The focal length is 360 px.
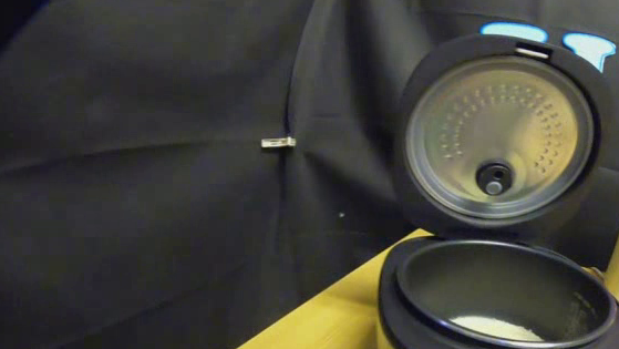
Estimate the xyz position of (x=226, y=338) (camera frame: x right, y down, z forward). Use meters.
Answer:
(-0.262, 0.465, 0.863)

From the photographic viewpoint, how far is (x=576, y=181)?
0.310 metres

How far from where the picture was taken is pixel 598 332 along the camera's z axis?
154mm

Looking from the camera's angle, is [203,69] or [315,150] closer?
[203,69]

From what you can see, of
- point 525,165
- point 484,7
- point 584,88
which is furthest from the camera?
point 484,7

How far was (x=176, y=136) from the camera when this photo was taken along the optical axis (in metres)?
0.752

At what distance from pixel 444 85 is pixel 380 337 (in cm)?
26.4

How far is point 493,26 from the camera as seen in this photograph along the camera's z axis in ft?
2.474

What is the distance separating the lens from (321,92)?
39.32 inches

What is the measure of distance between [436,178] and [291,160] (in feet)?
2.214

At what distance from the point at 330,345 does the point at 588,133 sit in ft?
1.379

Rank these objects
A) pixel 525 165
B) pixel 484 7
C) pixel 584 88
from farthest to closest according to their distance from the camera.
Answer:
pixel 484 7 > pixel 525 165 > pixel 584 88

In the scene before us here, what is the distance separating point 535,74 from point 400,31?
688 millimetres

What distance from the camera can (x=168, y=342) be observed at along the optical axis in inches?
28.68

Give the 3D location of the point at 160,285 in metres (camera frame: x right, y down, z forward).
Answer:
(-0.361, 0.239, 0.729)

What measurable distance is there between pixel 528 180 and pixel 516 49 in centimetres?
16.9

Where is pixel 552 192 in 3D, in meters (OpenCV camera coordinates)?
(0.265, 0.010, 0.328)

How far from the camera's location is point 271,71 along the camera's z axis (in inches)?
36.91

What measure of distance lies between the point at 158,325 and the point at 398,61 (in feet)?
3.008

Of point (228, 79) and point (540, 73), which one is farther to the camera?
point (228, 79)

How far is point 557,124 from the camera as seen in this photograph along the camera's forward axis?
303 millimetres

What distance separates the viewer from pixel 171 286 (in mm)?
751

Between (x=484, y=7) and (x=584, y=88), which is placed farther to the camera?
(x=484, y=7)
